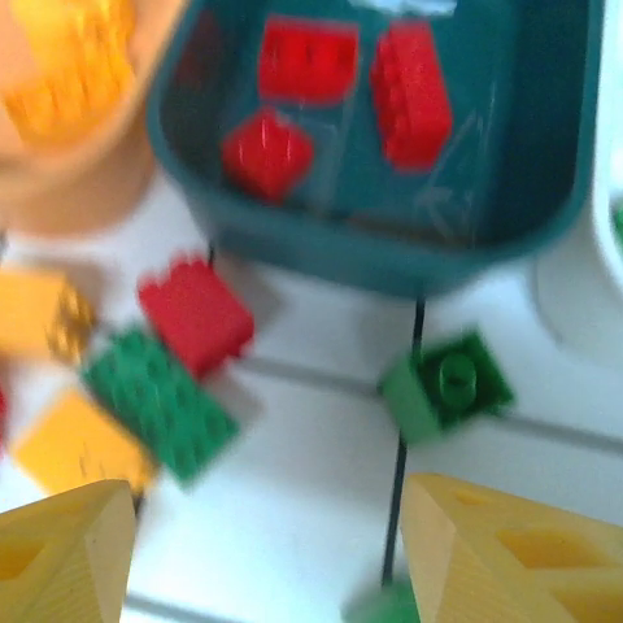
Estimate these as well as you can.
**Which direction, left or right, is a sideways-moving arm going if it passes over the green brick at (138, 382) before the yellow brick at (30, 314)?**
Left.

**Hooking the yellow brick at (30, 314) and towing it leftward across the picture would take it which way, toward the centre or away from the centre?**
Away from the centre.

